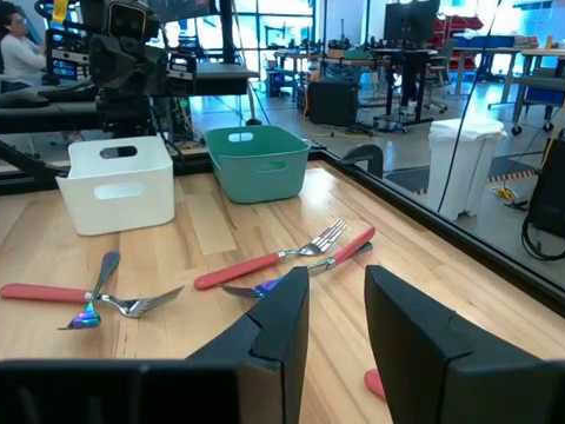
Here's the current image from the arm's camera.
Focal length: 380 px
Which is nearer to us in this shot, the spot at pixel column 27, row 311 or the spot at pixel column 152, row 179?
spot at pixel column 27, row 311
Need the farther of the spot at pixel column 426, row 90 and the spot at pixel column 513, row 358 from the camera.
spot at pixel column 426, row 90
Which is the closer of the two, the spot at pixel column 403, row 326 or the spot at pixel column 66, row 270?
spot at pixel column 403, row 326
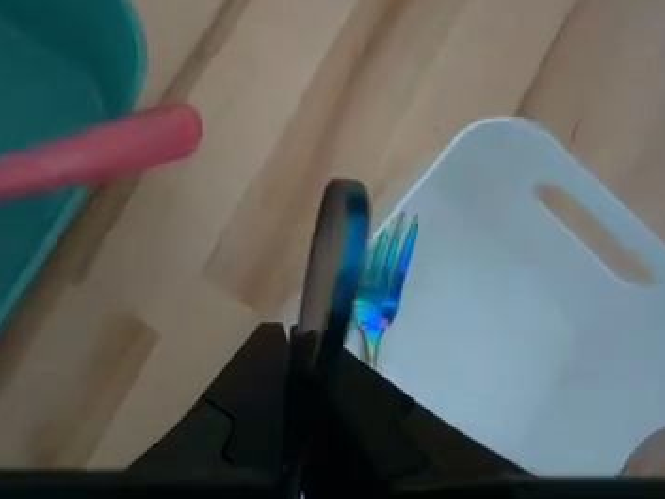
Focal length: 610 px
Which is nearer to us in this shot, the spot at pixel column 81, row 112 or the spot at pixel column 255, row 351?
spot at pixel column 255, row 351
